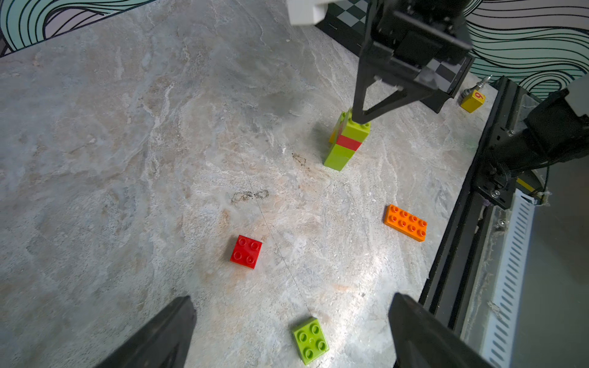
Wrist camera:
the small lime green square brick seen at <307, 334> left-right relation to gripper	Right
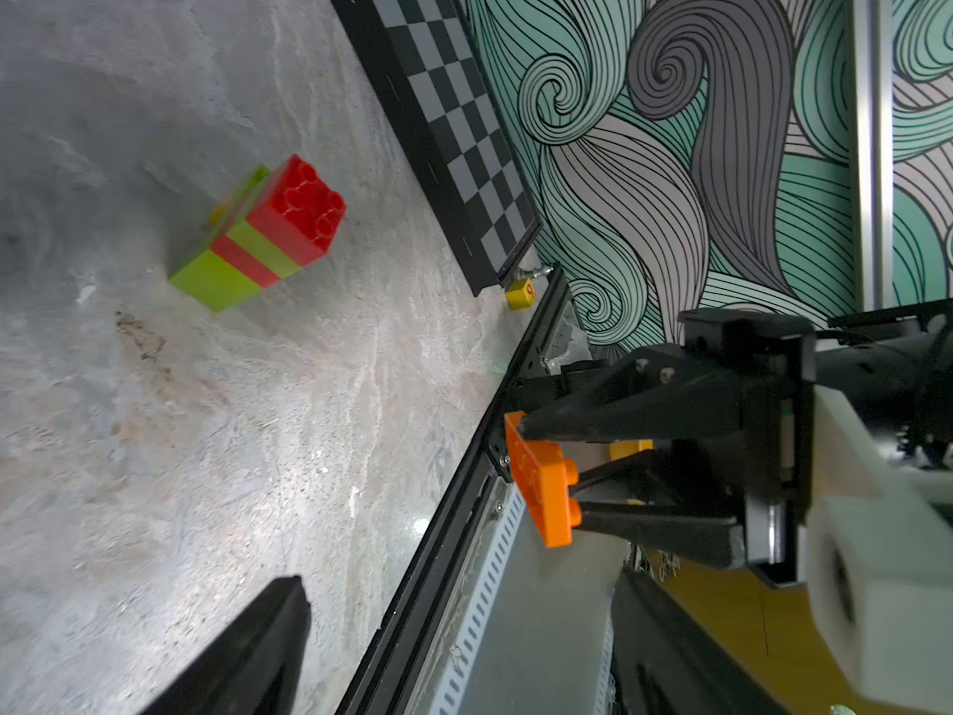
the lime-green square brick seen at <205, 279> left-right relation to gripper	Left
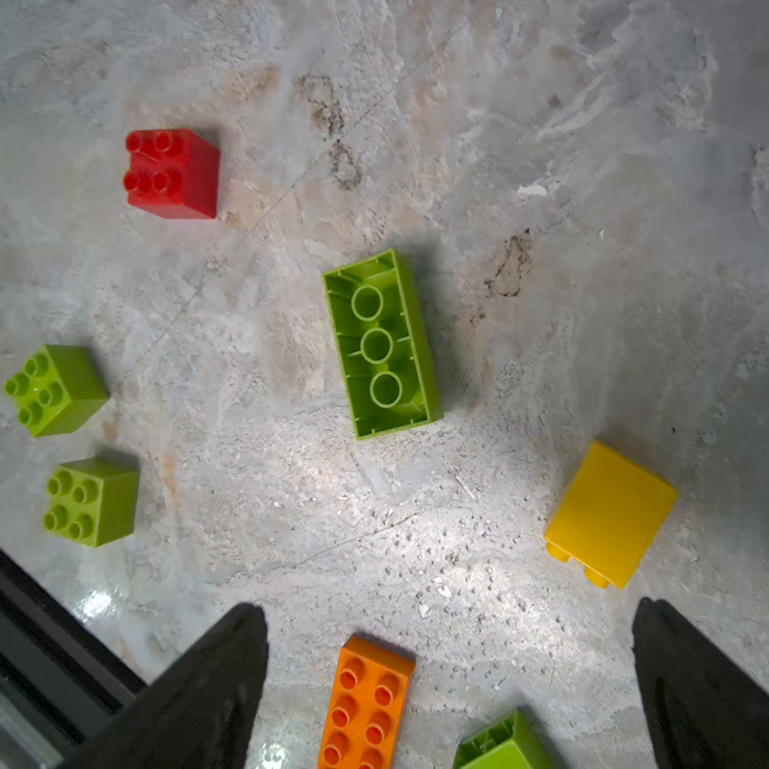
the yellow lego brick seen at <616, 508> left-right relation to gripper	Right
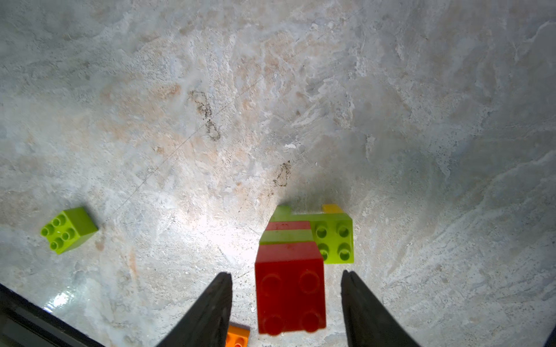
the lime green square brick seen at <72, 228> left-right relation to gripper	Left
